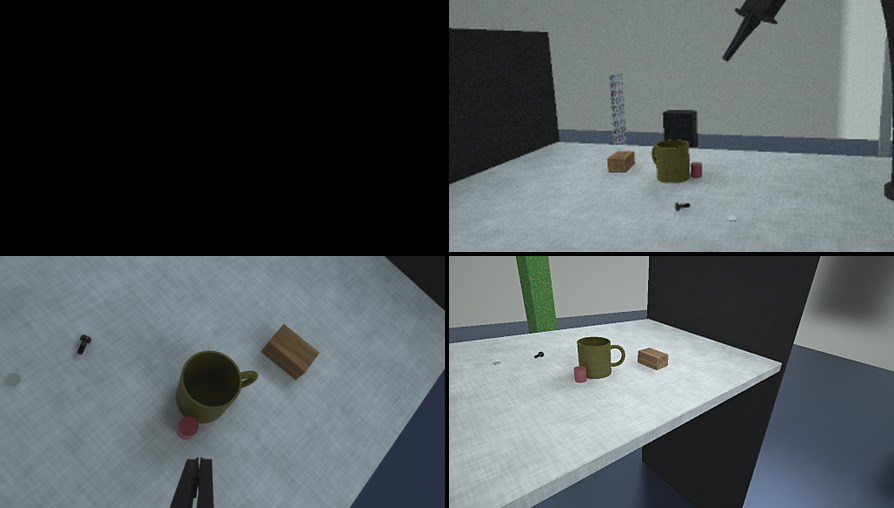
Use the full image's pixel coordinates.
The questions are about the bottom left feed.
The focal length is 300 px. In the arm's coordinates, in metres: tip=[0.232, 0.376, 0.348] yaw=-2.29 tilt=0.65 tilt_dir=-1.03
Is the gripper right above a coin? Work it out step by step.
Coin: at (13, 379)
Spot straight below the gripper: (170, 483)
Gap right in the picture ≈ -0.217 m
Gap up in the picture ≈ 0.133 m
Picture right, in the arm's axes = (cos(yaw), sin(yaw)) = (cos(-2.29), sin(-2.29)) = (-0.659, -0.752)
Picture up, in the arm's axes = (-sin(yaw), cos(yaw)) = (0.752, -0.659)
Move = gap right * picture right + gap up * picture up = -0.217 * (-0.659, -0.752) + 0.133 * (0.752, -0.659) = (0.243, 0.076) m
New position = tip + move = (0.232, 0.376) + (0.243, 0.076) = (0.475, 0.452) m
Length of the move = sqrt(0.243^2 + 0.076^2) = 0.255 m
Lined up (within 0.02 m)? 0.255 >= 0.02, so no
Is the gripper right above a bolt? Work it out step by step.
Bolt: at (83, 343)
Spot straight below the gripper: (170, 483)
Gap right in the picture ≈ -0.134 m
Gap up in the picture ≈ 0.190 m
Picture right, in the arm's axes = (cos(yaw), sin(yaw)) = (cos(-2.29), sin(-2.29)) = (-0.659, -0.752)
Picture up, in the arm's axes = (-sin(yaw), cos(yaw)) = (0.752, -0.659)
Move = gap right * picture right + gap up * picture up = -0.134 * (-0.659, -0.752) + 0.190 * (0.752, -0.659) = (0.231, -0.024) m
New position = tip + move = (0.232, 0.376) + (0.231, -0.024) = (0.463, 0.352) m
Length of the move = sqrt(0.231^2 + (-0.024)^2) = 0.232 m
Lined up (within 0.02 m)? 0.232 >= 0.02, so no
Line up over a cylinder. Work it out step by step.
Cylinder: at (187, 427)
Spot straight below the gripper: (170, 483)
Gap right in the picture ≈ 0.017 m
Gap up in the picture ≈ 0.070 m
Picture right, in the arm's axes = (cos(yaw), sin(yaw)) = (cos(-2.29), sin(-2.29)) = (-0.659, -0.752)
Picture up, in the arm's axes = (-sin(yaw), cos(yaw)) = (0.752, -0.659)
Move = gap right * picture right + gap up * picture up = 0.017 * (-0.659, -0.752) + 0.070 * (0.752, -0.659) = (0.041, -0.059) m
New position = tip + move = (0.232, 0.376) + (0.041, -0.059) = (0.273, 0.317) m
Length of the move = sqrt(0.041^2 + (-0.059)^2) = 0.072 m
Lined up before moving (within 0.02 m)? 0.072 >= 0.02, so no
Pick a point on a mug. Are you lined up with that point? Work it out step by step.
Mug: at (209, 386)
Spot straight below the gripper: (170, 483)
Gap right in the picture ≈ 0.053 m
Gap up in the picture ≈ 0.142 m
Picture right, in the arm's axes = (cos(yaw), sin(yaw)) = (cos(-2.29), sin(-2.29)) = (-0.659, -0.752)
Picture up, in the arm's axes = (-sin(yaw), cos(yaw)) = (0.752, -0.659)
Move = gap right * picture right + gap up * picture up = 0.053 * (-0.659, -0.752) + 0.142 * (0.752, -0.659) = (0.072, -0.133) m
New position = tip + move = (0.232, 0.376) + (0.072, -0.133) = (0.304, 0.243) m
Length of the move = sqrt(0.072^2 + (-0.133)^2) = 0.151 m
Lined up (within 0.02 m)? 0.151 >= 0.02, so no
